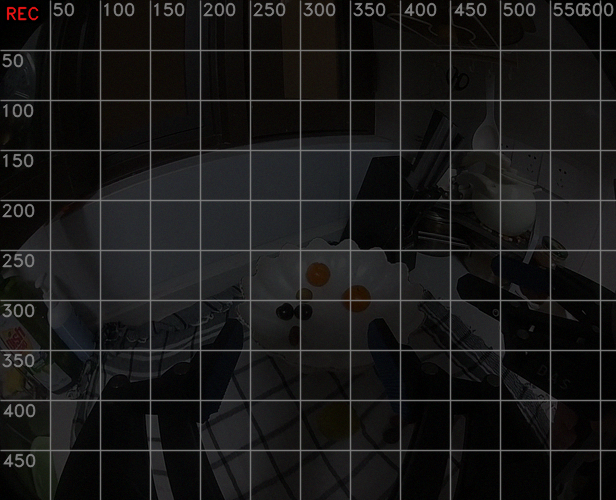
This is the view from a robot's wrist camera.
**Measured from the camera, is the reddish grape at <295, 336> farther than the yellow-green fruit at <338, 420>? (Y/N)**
Y

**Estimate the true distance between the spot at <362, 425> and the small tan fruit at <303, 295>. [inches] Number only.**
9.1

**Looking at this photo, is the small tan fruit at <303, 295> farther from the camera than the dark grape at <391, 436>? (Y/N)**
Y

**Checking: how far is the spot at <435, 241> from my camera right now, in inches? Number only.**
18.4

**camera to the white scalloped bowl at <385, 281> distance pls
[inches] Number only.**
16.1

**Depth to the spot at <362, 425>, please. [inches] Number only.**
9.3

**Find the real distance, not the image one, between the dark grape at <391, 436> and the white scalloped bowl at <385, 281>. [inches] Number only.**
10.5

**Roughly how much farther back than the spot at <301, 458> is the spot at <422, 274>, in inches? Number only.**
10.8

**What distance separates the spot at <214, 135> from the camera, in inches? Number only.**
16.7

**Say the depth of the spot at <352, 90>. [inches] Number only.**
18.6

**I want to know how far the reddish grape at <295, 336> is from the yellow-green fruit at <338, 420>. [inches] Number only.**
5.9

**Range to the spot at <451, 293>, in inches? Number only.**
16.5

